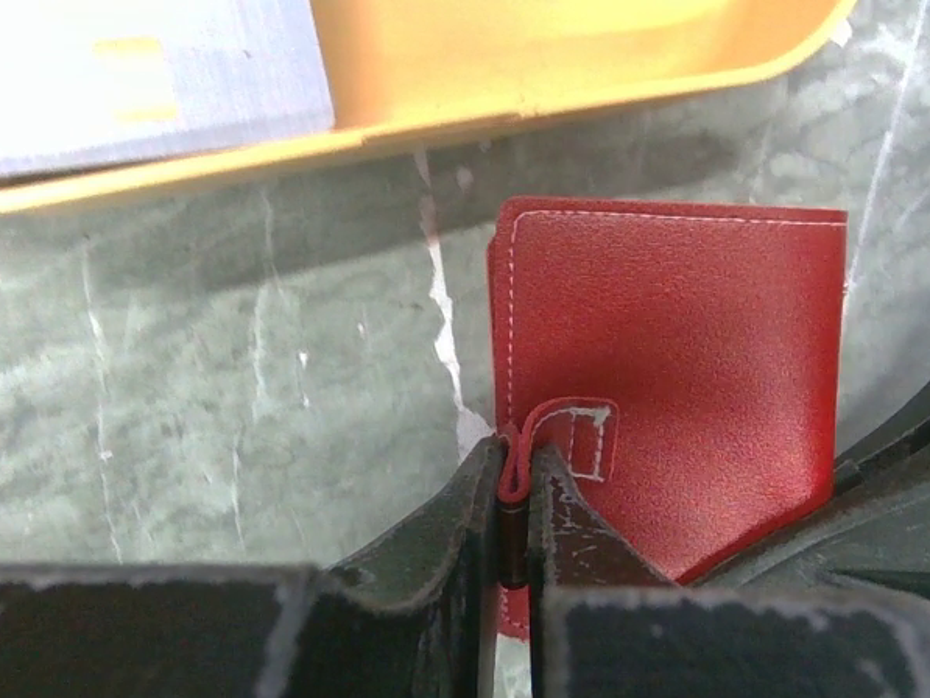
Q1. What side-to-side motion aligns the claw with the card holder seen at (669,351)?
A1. For the card holder seen at (669,351): 3.2 cm right.

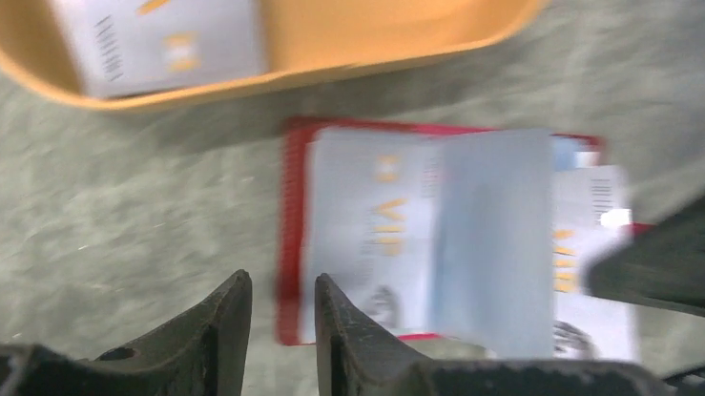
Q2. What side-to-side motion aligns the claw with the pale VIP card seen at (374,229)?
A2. For the pale VIP card seen at (374,229): 3.9 cm right.

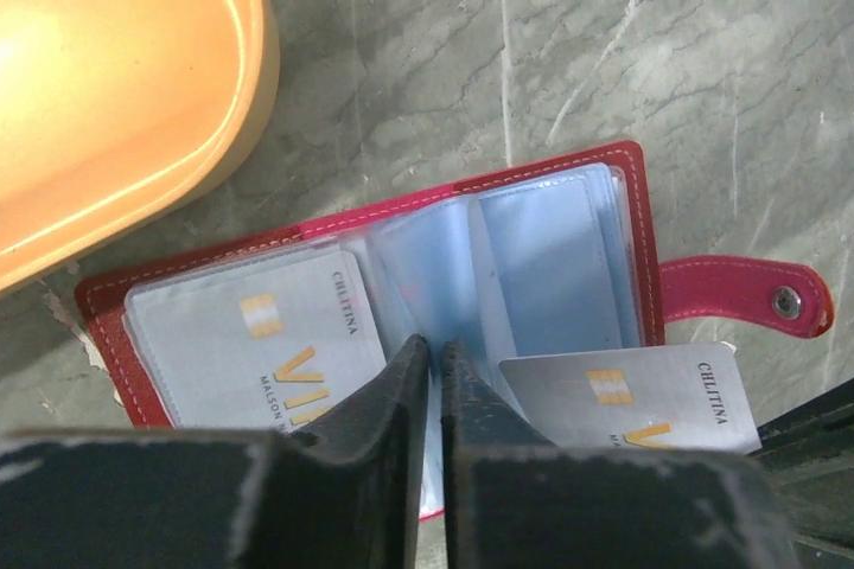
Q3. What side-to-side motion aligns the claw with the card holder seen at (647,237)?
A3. For the card holder seen at (647,237): 6.5 cm right.

